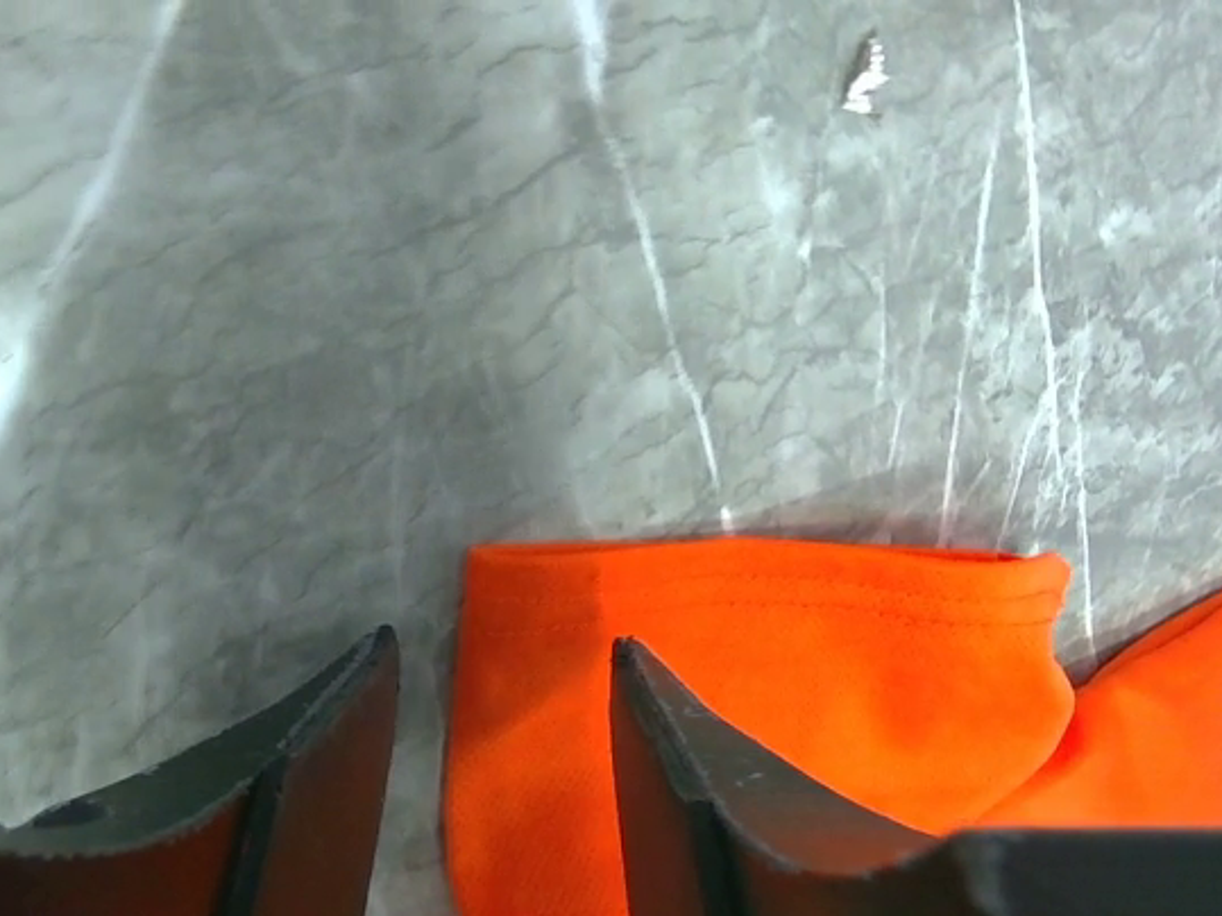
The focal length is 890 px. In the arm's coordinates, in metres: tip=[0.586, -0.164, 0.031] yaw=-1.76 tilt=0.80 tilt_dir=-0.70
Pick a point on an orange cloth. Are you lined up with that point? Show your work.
Orange cloth: at (894, 669)
Going straight down, the gripper lands at: (477, 638)
Gap right in the image ≈ 0.094 m
Gap up in the image ≈ -0.016 m
Image right, in the arm's axes = (cos(yaw), sin(yaw)) = (cos(-1.76), sin(-1.76)) = (-0.188, -0.982)
Image up, in the arm's axes = (-sin(yaw), cos(yaw)) = (0.982, -0.188)
Move = gap right × image right + gap up × image up = 0.094 × (-0.188, -0.982) + (-0.016) × (0.982, -0.188) = (-0.033, -0.089) m
Target = tip + move = (0.586, -0.164) + (-0.033, -0.089) = (0.553, -0.253) m
Length of the move = √((-0.033)² + (-0.089)²) = 0.095 m
Lined up (within 0.02 m)? 0.095 ≥ 0.02, so no
